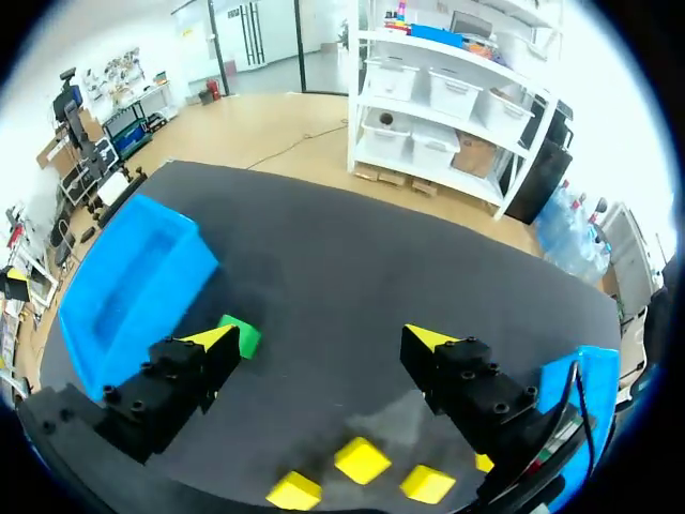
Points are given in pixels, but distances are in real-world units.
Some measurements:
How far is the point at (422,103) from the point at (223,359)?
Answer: 54.9 in or so.
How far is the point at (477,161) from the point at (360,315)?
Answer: 59.0 in or so.
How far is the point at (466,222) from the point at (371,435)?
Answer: 55.5 in or so.
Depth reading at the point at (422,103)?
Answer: Somewhere near 39.5 in.
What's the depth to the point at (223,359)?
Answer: It's 3.4 in away.
